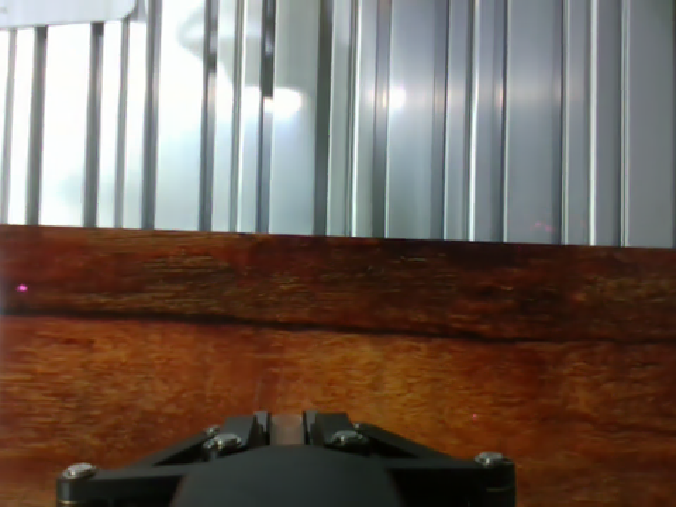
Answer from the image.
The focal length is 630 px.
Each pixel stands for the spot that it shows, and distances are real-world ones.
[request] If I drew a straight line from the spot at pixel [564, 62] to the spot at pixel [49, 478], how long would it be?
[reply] roughly 0.449 m
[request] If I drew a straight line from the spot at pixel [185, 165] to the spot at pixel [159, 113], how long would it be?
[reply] roughly 0.041 m
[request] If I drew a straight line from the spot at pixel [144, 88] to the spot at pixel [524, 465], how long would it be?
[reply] roughly 0.363 m
